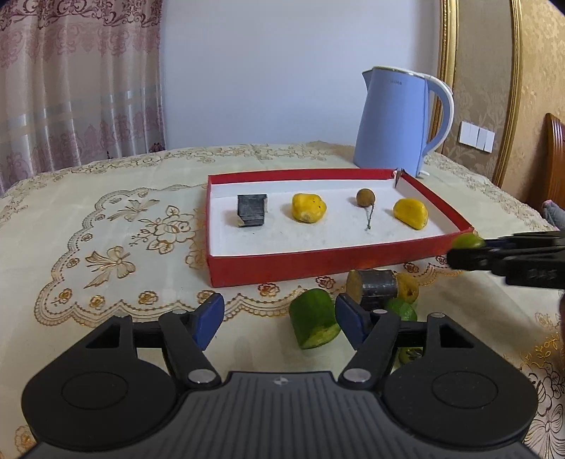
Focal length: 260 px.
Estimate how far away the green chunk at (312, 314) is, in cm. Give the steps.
Actual span ≈ 4.0 cm
Edge pixels: (305, 291), (322, 345)
Span in the image = √((322 - 305)² + (345 - 291)²) = 57 px
Distance = focal length × actual span / span in the image = 260 × 4.0 / 57 = 18.2 cm
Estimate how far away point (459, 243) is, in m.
0.194
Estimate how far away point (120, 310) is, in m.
0.186
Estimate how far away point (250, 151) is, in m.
0.577
